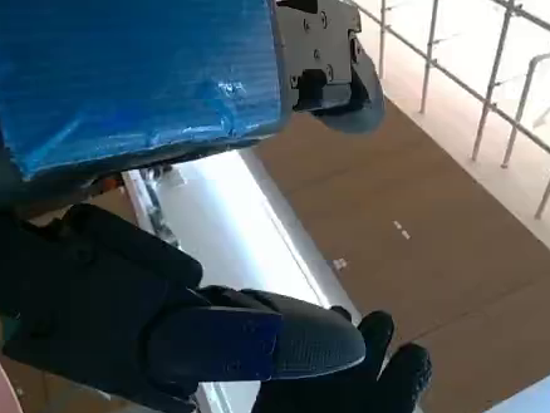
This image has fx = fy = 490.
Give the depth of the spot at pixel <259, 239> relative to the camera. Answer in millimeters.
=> 2507
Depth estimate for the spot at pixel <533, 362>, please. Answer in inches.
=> 68.6
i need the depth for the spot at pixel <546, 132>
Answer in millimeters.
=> 2444
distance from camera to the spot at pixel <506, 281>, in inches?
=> 77.3
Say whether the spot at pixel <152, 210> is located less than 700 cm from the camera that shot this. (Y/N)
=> Y
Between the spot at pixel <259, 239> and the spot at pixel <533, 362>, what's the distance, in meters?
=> 1.338
